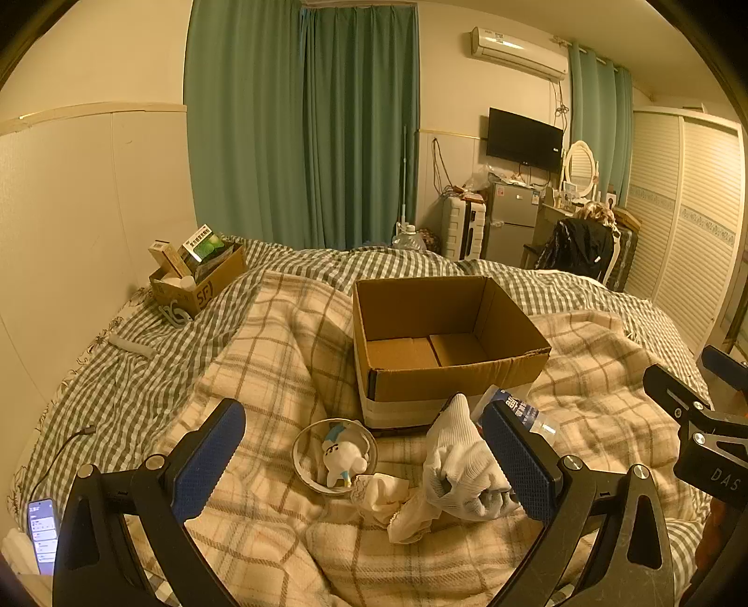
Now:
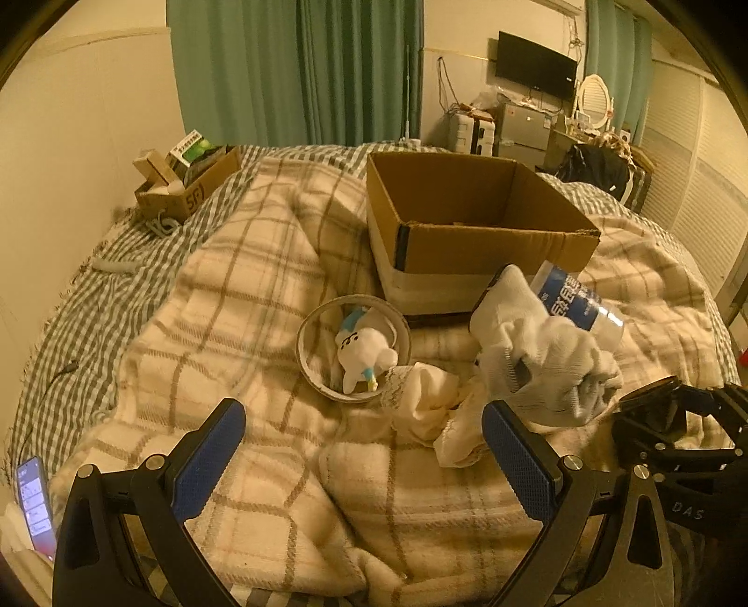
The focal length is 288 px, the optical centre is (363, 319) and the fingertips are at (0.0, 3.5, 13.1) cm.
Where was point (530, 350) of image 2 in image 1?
[450, 471]
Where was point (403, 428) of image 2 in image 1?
[367, 515]
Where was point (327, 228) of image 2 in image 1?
[318, 348]
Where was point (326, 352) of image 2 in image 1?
[315, 455]
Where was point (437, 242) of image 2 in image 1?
[400, 381]
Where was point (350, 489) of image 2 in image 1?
[327, 554]
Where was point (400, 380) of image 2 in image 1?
[364, 485]
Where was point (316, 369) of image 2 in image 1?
[306, 468]
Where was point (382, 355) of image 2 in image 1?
[355, 462]
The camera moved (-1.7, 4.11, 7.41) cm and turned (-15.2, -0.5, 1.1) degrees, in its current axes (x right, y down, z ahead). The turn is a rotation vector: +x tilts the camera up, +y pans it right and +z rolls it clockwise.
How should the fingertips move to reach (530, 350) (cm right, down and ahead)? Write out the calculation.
Match in image 1: (450, 471)
Lens distortion: too large to triangulate
Depth ≈ 12.4 cm
Right of the camera ≈ 8.2 cm
Down from the camera ≈ 1.5 cm
Offset = (right, down, depth) - fingertips = (8.2, 1.5, 12.4) - (0.0, 3.5, 13.1) = (8.2, -2.0, -0.7) cm
Between the fingers? no
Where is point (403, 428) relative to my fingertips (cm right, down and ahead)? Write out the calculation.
Match in image 1: (367, 515)
Lens distortion: large, but it has little effect on this depth
Corrected for the turn = (367, 515) rotated by (15.2, 0.5, -1.1) degrees = (371, 418)
Disparity in x = 371 - 403 = -32 px
Pixels from centre = 371 - 363 = 8 px
Depth = (focal length × move right - pixels from centre × move ahead) / disparity = (288 × (-1.7) - 8 × 7.41) / (-32) = (-489.6 - 59.28) / (-32) = -548.88 / (-32) = 17.2 cm
Right of the camera ≈ 2.5 cm
Down from the camera ≈ 7.0 cm
Offset = (right, down, depth) - fingertips = (2.5, 7.0, 17.2) - (0.0, 3.5, 13.1) = (2.5, 3.5, 4.1) cm
Between the fingers? no
